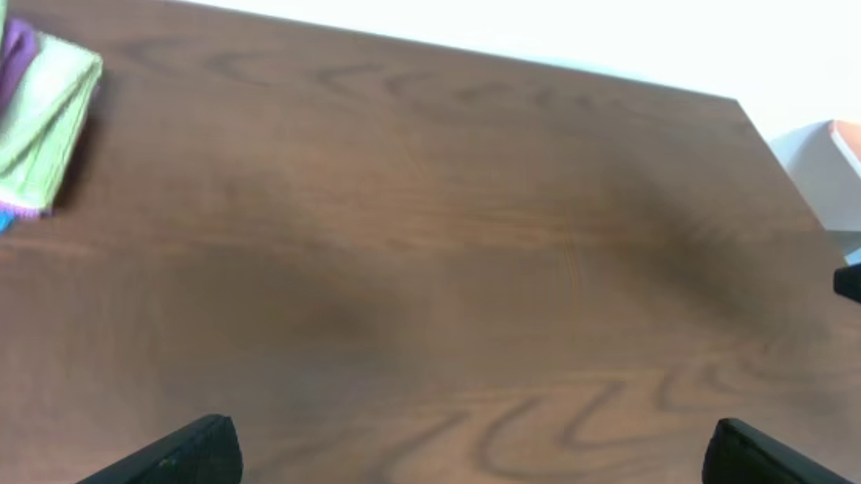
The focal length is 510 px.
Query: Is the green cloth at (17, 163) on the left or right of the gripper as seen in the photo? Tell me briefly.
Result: Going by the photo, left.
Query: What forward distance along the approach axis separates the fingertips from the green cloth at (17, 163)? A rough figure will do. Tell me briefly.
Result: Approx. 30 centimetres.
